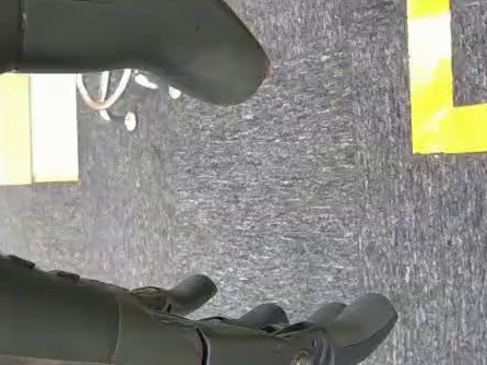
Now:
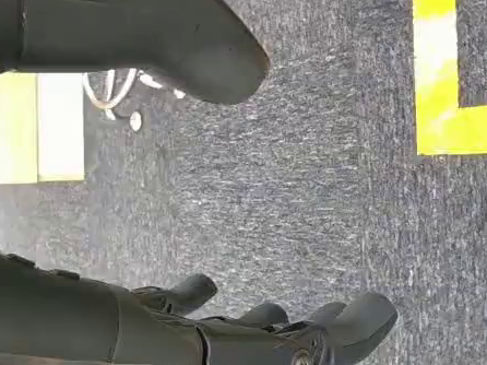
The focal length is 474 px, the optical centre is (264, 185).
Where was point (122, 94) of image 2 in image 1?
[117, 94]
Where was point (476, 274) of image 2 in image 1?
[472, 270]
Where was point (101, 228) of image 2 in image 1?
[96, 229]
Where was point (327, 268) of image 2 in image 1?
[324, 266]
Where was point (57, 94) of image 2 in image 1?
[51, 95]
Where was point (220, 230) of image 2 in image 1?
[216, 229]
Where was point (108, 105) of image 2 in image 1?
[103, 105]
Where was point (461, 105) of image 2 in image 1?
[455, 104]
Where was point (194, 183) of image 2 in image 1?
[190, 182]
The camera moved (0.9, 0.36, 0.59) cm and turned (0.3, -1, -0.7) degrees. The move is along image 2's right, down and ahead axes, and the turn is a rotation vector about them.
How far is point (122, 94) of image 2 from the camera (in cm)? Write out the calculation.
In image 1: (117, 94)
Lens distortion: small
Corrected for the turn = (117, 94) rotated by (-0.3, 1, 0.7) degrees = (127, 95)
Disparity in x = 127 - 122 = 5 px, too small to triangulate
Depth ≈ 109.2 cm
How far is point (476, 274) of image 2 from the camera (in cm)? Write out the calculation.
In image 1: (472, 270)
Lens distortion: small
Corrected for the turn = (472, 270) rotated by (-0.3, 1, 0.7) degrees = (481, 276)
Disparity in x = 481 - 476 = 5 px, too small to triangulate
Depth ≈ 60.2 cm
